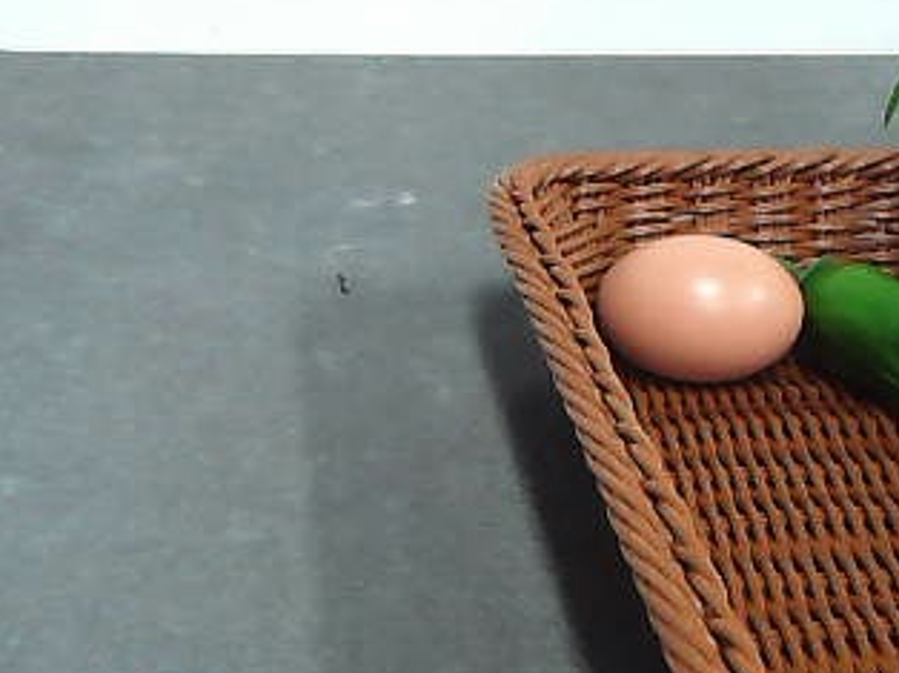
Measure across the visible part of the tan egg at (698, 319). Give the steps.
True size ~ 4.4 cm
Endpoints: (698, 236), (698, 382)
Size in the image = 382 - 236 = 146 px
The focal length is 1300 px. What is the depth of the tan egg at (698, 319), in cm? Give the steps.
Distance = focal length * true size / size in the image = 1300 * 4.4 / 146 = 39.2 cm
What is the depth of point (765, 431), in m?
0.377
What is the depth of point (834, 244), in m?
0.428
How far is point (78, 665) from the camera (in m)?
0.305
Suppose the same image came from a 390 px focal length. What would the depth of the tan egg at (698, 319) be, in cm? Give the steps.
Distance = focal length * true size / size in the image = 390 * 4.4 / 146 = 11.8 cm
